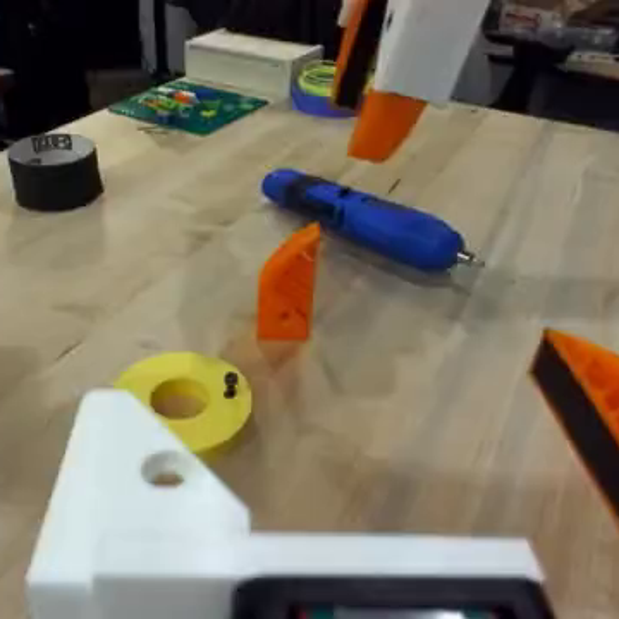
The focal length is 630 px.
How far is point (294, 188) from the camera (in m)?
0.600
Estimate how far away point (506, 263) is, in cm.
55.9
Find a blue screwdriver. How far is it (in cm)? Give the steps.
Pixel: (401, 232)
Edges: (364, 247), (381, 200)
Span in pixels = sqrt((381 - 364)**2 + (247 - 200)**2) = 50 px
Real span ~ 4.3 cm
Depth = focal length * real span / span in pixels = 630 * 4.3 / 50 = 54.2 cm
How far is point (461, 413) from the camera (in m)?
0.404
